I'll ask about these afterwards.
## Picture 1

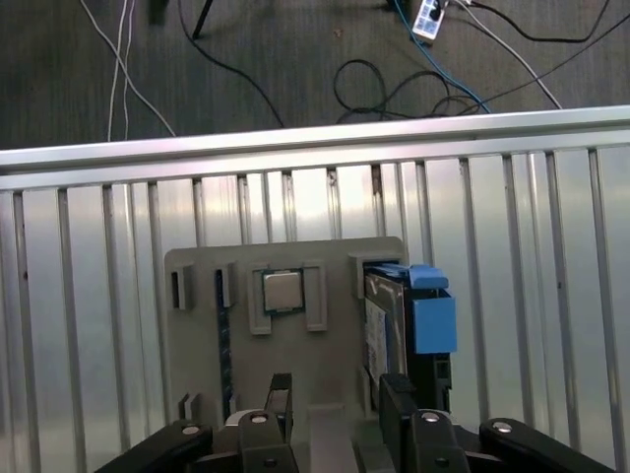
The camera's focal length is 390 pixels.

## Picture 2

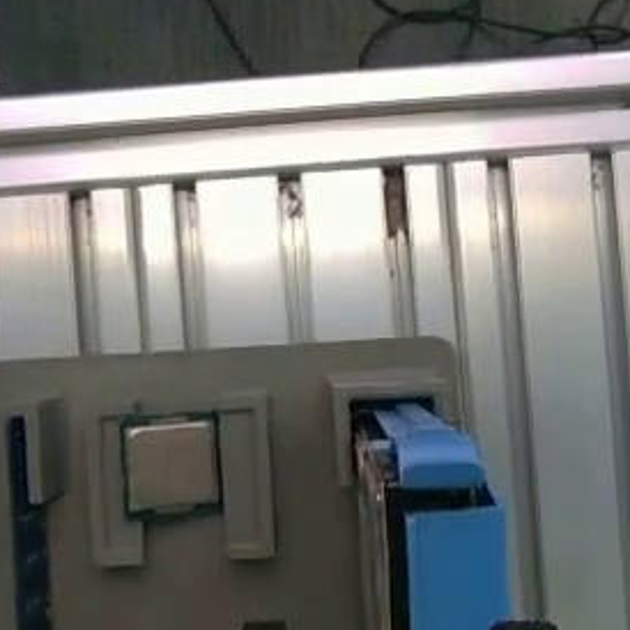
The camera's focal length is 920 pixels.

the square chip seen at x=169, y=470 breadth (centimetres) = 3.3
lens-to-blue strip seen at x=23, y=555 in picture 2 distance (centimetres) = 31.5
